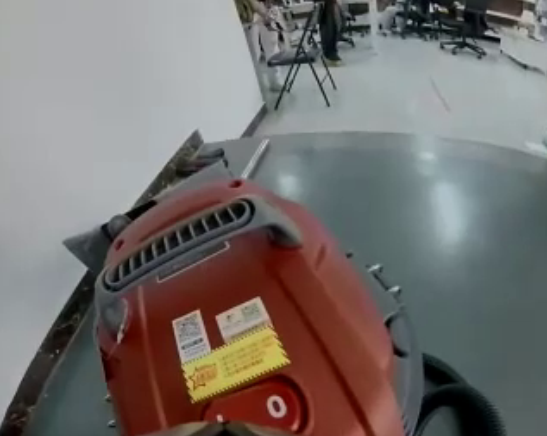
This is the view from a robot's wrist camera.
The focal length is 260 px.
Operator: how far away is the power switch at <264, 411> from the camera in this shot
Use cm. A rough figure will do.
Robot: About 11 cm.
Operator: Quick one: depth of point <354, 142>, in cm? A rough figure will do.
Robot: Roughly 112 cm from the viewpoint.
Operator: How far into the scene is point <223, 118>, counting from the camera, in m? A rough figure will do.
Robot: Close to 1.66 m.
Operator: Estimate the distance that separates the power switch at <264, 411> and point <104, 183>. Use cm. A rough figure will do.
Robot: About 98 cm apart.
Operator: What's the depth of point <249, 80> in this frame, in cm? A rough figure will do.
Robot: About 200 cm from the camera.
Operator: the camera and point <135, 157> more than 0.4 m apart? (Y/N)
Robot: Y
